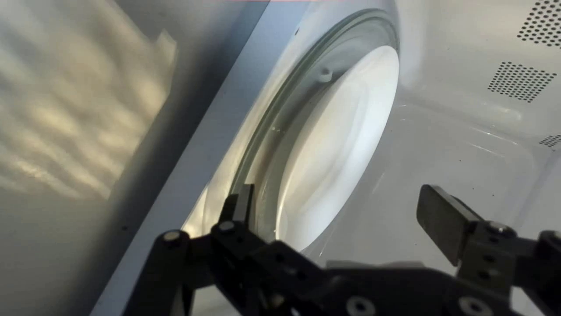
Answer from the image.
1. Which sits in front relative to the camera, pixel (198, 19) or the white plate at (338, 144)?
Pixel (198, 19)
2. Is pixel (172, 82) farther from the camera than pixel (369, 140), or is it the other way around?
Pixel (369, 140)
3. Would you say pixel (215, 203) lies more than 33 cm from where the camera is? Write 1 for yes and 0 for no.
0
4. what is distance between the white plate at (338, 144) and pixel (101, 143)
20.4 cm
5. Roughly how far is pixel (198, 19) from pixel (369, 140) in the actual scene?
21.4 cm
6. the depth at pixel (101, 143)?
15.1 cm
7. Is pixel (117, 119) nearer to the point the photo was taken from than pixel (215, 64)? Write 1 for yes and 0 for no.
1
